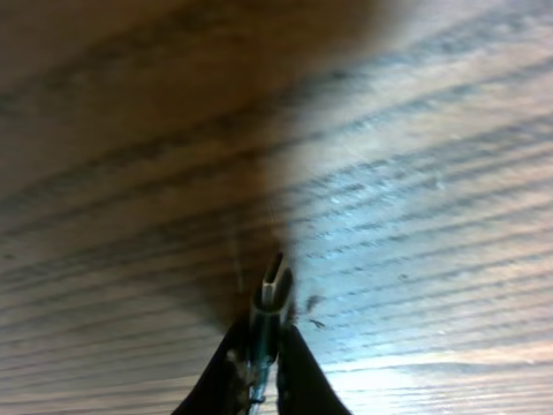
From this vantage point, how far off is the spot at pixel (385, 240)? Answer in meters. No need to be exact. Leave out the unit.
0.08
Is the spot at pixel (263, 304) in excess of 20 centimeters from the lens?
No.
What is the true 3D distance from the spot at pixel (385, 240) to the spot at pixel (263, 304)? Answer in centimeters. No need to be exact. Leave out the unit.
3
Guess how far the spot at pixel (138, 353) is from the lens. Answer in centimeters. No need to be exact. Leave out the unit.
10
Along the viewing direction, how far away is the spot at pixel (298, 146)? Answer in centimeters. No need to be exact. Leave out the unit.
6
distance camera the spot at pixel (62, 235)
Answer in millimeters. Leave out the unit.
72
